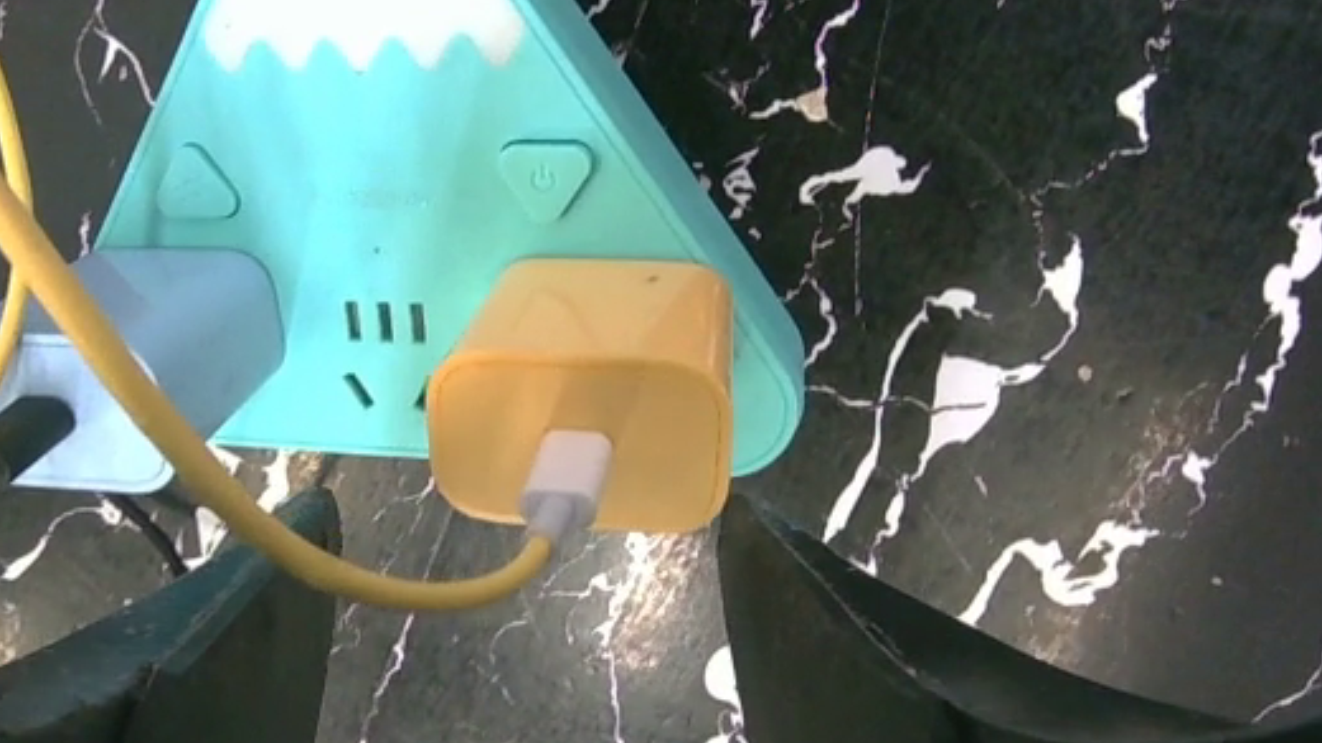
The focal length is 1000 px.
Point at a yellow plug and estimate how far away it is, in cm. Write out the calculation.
Location: (607, 348)
Endpoints: (427, 395), (729, 395)
Span in pixels = 729 - 427 = 302 px
True span: about 4.2 cm
Depth = focal length * true span / span in pixels = 1000 * 4.2 / 302 = 13.9 cm
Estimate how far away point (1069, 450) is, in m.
0.197
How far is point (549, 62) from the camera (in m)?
0.159
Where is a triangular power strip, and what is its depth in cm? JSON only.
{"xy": [397, 115], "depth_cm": 16.8}
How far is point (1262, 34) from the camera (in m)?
0.176
